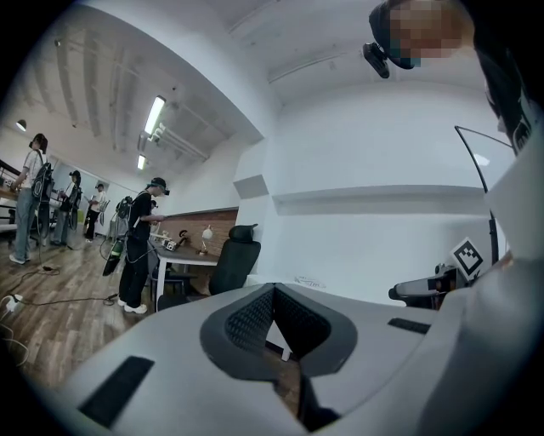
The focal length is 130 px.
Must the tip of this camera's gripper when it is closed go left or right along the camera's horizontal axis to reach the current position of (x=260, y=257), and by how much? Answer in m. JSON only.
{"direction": "left", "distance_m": 0.111}

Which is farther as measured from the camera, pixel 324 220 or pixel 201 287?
pixel 201 287

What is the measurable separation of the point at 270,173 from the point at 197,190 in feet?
6.408

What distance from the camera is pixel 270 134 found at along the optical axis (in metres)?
1.342

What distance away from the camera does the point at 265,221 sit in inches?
45.35

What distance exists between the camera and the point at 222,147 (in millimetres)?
2416

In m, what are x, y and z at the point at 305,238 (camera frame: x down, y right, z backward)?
(0.175, 0.287, -1.082)

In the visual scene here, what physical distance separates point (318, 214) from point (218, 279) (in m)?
1.049

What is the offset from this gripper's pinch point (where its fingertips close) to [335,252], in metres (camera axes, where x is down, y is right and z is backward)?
(0.209, 0.479, -0.808)

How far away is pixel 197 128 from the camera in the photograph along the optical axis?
2159mm

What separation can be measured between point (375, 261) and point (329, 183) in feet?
2.215

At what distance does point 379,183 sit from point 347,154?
365 millimetres

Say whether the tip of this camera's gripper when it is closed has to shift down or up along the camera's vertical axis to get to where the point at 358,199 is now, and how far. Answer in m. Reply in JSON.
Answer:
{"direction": "up", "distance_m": 0.207}

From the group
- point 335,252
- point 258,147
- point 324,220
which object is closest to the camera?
point 335,252

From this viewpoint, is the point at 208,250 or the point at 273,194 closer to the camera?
the point at 273,194

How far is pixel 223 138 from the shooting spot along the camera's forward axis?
2.449 metres

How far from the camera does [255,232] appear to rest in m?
1.172

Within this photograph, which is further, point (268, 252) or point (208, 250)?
point (208, 250)

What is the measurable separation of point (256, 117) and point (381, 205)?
57.61 inches

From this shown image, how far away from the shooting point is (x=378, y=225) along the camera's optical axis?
2.575ft

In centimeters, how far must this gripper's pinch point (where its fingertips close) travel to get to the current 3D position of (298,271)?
103.0

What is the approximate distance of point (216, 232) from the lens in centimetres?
186.5

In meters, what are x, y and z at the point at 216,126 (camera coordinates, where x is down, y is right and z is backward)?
(-1.872, -1.138, -2.150)

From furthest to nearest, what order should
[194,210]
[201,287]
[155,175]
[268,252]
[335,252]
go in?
[155,175]
[194,210]
[201,287]
[268,252]
[335,252]

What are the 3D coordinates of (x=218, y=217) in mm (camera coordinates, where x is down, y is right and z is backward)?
(-18, -863, -1940)

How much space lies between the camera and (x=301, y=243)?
3.581 ft

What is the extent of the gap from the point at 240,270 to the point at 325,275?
66.1 cm
